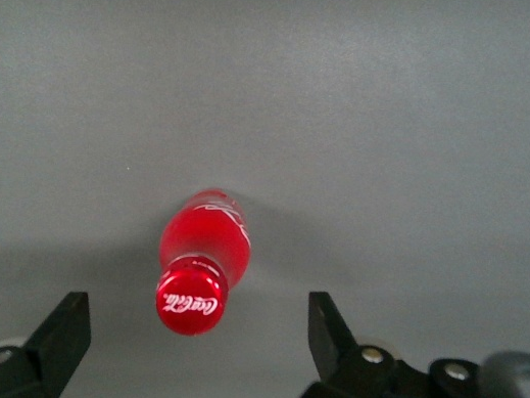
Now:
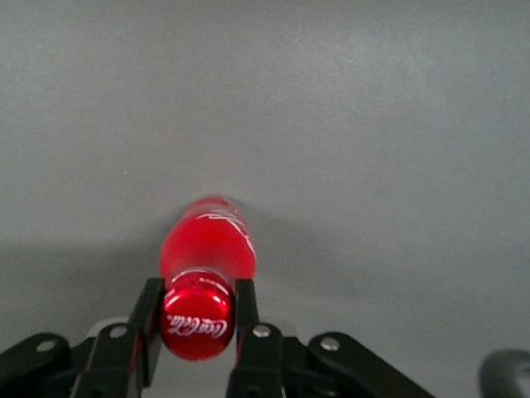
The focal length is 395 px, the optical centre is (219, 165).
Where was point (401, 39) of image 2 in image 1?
[391, 35]
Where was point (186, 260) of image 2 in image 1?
[182, 247]
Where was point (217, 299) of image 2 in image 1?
[209, 280]
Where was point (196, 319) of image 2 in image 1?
[189, 297]
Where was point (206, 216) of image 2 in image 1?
[203, 207]
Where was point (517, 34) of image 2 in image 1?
[503, 28]
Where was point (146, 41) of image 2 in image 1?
[146, 41]
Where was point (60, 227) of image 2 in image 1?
[67, 221]
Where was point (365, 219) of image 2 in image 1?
[359, 209]
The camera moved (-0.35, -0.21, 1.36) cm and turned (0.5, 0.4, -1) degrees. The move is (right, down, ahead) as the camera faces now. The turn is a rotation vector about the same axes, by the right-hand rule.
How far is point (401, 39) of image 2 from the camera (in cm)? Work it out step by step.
In image 1: (391, 35)
Lens distortion: small
Without the rotation = (391, 35) rotated by (-0.5, -0.4, 1) degrees = (389, 42)
Parallax in x = 389 - 401 = -12 px
Pixels from centre = 389 - 219 = 170 px
Depth = (focal length × move right - pixels from centre × move ahead) / parallax = (395 × (-0.35) - 170 × 1.36) / (-12) = (-138.25 - 231.2) / (-12) = -369.45 / (-12) = 30.8 cm
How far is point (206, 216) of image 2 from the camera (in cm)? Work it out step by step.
In image 1: (203, 207)
Lens distortion: small
Without the rotation = (203, 207) rotated by (-0.5, -0.4, 1) degrees = (199, 210)
Parallax in x = 199 - 206 = -7 px, too small to triangulate
Depth by eye ≈ 20.8 cm
